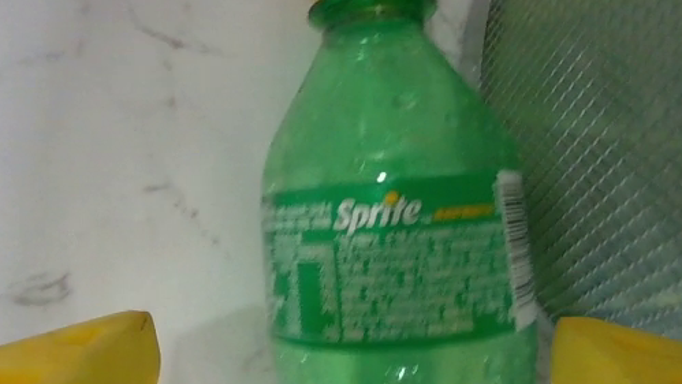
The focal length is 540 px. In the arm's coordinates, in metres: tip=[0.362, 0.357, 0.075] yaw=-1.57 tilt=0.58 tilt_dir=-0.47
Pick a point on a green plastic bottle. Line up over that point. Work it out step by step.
Green plastic bottle: at (394, 256)
Going straight down, the gripper lands at: (346, 333)
Offset right in the image ≈ 0.008 m
Offset up in the image ≈ 0.014 m
Image right, in the arm's axes = (cos(yaw), sin(yaw)) = (cos(-1.57), sin(-1.57)) = (0.001, -1.000)
Image up, in the arm's axes = (-sin(yaw), cos(yaw)) = (1.000, 0.001)
Move = offset right · image right + offset up · image up = 0.008 · (0.001, -1.000) + 0.014 · (1.000, 0.001) = (0.014, -0.008) m
Target = tip + move = (0.362, 0.357) + (0.014, -0.008) = (0.376, 0.349) m
Length of the move = √(0.014² + (-0.008)²) = 0.016 m
Lined up before the move (within 0.02 m)? 0.016 < 0.02, so yes
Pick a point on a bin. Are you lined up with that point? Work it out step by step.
Bin: at (660, 77)
Going straight down, the gripper lands at: (346, 333)
Offset right in the image ≈ 0.053 m
Offset up in the image ≈ 0.047 m
Image right, in the arm's axes = (cos(yaw), sin(yaw)) = (cos(-1.57), sin(-1.57)) = (0.001, -1.000)
Image up, in the arm's axes = (-sin(yaw), cos(yaw)) = (1.000, 0.001)
Move = offset right · image right + offset up · image up = 0.053 · (0.001, -1.000) + 0.047 · (1.000, 0.001) = (0.047, -0.053) m
Target = tip + move = (0.362, 0.357) + (0.047, -0.053) = (0.409, 0.304) m
Length of the move = √(0.047² + (-0.053)²) = 0.071 m
Lined up (within 0.02 m)? 0.071 ≥ 0.02, so no
